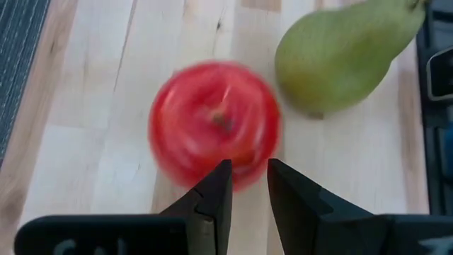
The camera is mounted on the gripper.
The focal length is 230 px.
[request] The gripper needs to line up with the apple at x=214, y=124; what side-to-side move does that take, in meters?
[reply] 0.017 m left
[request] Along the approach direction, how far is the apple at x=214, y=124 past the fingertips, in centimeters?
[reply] 1.8 cm
